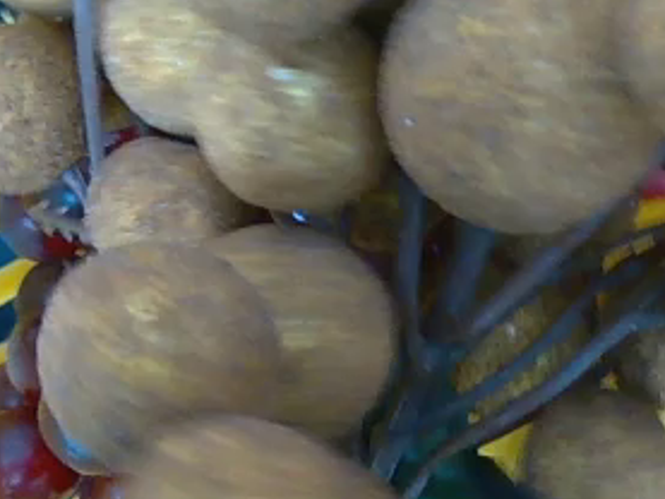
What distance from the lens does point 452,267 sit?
0.109 m

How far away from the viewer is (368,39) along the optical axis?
0.100 m

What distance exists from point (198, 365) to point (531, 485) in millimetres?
57

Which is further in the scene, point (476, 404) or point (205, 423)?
point (476, 404)

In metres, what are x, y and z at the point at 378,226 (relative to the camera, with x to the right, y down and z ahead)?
(0.005, -0.002, 0.110)

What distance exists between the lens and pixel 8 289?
0.679 ft

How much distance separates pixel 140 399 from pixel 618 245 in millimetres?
59

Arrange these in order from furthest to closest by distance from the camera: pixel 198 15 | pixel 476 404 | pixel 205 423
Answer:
pixel 476 404, pixel 198 15, pixel 205 423

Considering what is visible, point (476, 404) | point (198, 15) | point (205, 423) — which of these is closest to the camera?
point (205, 423)

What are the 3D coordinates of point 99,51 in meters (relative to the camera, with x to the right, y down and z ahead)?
(-0.027, -0.023, 0.113)

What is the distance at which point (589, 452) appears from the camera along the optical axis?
11.5 cm

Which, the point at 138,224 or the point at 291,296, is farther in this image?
the point at 138,224

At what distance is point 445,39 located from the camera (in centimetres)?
8.6

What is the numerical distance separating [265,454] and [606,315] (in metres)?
0.054

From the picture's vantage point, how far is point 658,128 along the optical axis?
0.270 feet

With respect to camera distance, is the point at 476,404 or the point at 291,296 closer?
the point at 291,296

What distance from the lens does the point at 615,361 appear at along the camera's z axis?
0.394 ft

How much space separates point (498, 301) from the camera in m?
0.108

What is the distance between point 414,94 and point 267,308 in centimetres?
2.4

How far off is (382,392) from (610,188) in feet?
0.105

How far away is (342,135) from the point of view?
0.321 ft

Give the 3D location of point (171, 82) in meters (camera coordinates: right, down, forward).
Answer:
(-0.017, -0.017, 0.103)
